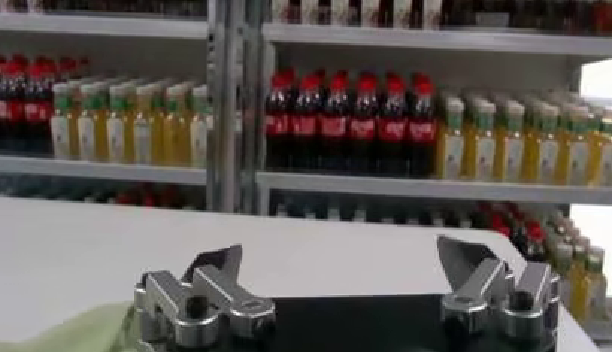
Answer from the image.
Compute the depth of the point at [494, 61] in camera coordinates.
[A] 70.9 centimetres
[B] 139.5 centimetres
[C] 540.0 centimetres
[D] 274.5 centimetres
B
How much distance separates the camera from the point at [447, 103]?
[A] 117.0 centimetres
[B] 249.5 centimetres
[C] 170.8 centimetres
A
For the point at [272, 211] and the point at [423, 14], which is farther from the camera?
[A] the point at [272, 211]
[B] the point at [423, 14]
A
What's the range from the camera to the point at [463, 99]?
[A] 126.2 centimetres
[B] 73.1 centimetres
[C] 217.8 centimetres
A
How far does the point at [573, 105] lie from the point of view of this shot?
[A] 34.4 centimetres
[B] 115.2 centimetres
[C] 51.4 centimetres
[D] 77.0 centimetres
B
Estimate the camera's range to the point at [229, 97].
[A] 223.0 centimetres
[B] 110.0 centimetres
B
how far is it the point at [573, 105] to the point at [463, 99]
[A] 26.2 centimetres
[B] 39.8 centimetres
A
